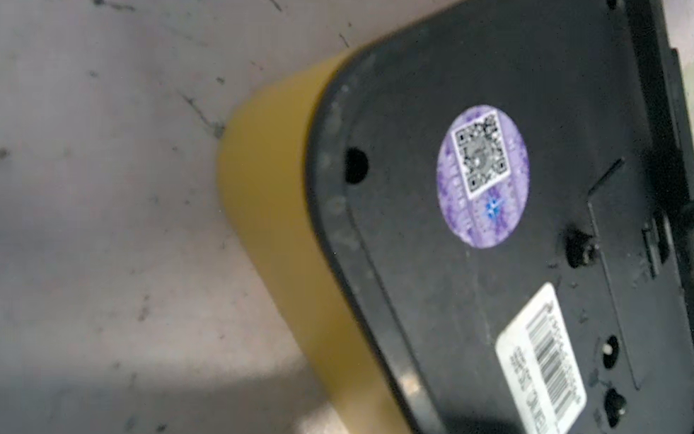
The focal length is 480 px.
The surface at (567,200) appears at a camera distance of 9.3 centimetres.
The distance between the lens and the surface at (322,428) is 10.7 centimetres.
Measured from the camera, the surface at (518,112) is 8.4 centimetres away.
